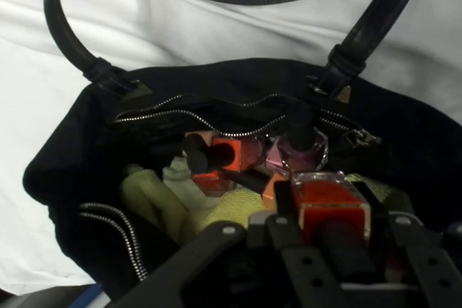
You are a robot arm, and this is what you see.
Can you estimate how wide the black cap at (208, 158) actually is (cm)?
1.7 centimetres.

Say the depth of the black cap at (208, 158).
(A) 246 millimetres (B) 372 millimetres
(A)

